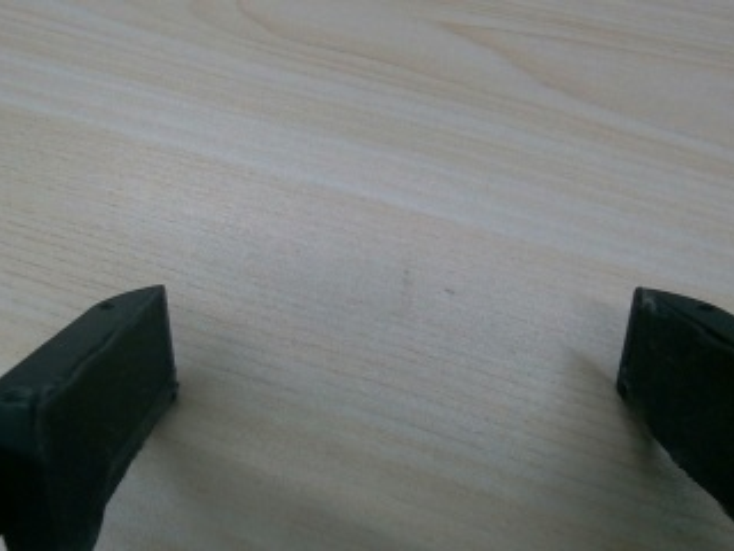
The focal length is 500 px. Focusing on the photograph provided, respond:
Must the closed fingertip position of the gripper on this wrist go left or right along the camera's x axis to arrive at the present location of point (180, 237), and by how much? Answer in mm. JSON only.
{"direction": "left", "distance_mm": 50}

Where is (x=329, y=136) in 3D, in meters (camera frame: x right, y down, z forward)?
(-0.010, -0.037, 0.132)

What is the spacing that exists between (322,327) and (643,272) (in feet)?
0.25

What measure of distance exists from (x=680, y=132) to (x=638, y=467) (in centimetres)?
9.2

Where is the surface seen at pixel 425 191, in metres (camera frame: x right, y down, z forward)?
(0.014, -0.021, 0.125)

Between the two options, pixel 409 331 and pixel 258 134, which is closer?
pixel 409 331

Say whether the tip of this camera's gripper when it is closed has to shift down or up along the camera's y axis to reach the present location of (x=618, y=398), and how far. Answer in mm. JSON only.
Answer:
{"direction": "down", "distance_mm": 18}

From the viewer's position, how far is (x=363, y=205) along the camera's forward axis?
122mm

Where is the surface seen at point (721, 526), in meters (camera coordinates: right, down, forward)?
(0.057, 0.040, 0.081)

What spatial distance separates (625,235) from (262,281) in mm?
87

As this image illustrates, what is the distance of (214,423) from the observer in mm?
98

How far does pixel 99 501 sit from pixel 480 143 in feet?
0.38

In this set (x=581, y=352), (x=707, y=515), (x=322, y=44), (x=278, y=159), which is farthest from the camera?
(x=322, y=44)

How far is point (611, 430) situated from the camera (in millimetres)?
100

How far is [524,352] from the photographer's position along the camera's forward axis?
0.11 metres

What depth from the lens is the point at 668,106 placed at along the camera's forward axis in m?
0.14

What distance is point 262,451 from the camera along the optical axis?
95mm

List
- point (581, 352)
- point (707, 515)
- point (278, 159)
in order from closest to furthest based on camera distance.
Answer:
1. point (707, 515)
2. point (581, 352)
3. point (278, 159)

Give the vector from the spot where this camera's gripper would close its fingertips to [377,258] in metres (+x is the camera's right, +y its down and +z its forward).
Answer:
(-0.003, -0.010, 0.003)

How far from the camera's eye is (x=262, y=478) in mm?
93

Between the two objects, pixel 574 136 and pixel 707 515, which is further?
pixel 574 136

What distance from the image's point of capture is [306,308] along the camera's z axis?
0.359 ft

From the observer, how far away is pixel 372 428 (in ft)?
0.32

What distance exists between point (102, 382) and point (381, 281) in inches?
2.50

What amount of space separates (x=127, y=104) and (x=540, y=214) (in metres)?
0.11

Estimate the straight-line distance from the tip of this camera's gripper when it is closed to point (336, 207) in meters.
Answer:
0.03

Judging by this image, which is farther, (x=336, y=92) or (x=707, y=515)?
(x=336, y=92)
